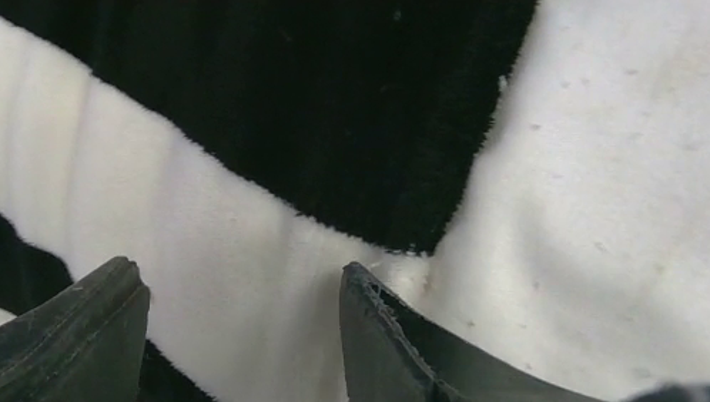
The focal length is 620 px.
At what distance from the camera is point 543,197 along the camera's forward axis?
5.32 inches

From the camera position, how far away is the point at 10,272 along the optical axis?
8.56 inches

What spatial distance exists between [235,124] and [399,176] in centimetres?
4.8

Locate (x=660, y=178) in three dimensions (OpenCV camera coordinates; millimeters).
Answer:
(61, -4, 131)

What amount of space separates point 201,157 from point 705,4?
4.83 inches

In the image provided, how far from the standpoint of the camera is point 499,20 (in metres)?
0.15

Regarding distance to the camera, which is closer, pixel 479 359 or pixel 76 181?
pixel 479 359

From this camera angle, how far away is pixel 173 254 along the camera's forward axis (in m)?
0.17

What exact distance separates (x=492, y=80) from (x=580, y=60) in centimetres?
1.8

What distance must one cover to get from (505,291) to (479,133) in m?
0.04

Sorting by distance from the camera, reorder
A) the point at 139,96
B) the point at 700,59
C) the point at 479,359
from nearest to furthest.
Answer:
the point at 479,359 → the point at 700,59 → the point at 139,96

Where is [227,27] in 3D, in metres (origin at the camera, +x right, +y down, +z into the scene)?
(-0.036, -0.049, 0.168)

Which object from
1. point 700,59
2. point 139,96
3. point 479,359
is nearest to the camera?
point 479,359

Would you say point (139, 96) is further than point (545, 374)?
Yes

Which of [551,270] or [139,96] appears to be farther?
[139,96]

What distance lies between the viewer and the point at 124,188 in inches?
6.99

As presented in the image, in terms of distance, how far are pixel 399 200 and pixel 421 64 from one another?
0.110 feet

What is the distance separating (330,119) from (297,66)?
18mm

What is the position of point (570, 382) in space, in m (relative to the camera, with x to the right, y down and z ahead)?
(0.045, 0.039, 0.135)

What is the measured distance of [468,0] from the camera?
0.15 meters

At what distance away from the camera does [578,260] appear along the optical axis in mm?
133

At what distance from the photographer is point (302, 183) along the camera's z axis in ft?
0.52

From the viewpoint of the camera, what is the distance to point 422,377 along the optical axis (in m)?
0.08
